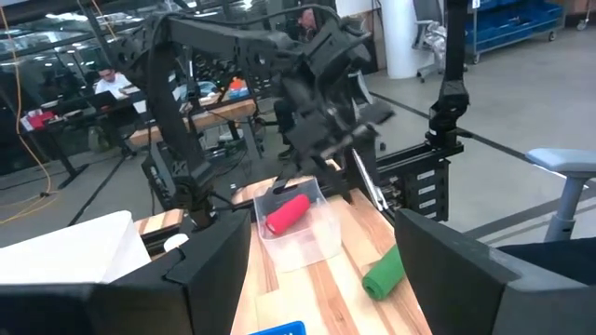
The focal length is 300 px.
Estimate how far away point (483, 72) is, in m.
4.140
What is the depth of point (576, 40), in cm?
447.6
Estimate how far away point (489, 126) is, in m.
2.693
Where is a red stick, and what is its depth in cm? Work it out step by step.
Position in the image: (287, 212)
Endpoints: (268, 229), (309, 199)
Size in the image = √((309 − 268)² + (229 − 199)²) = 51 px
Real size ≈ 11.0 cm
Distance = focal length × real size / size in the image = 300 × 11.0 / 51 = 64.7 cm
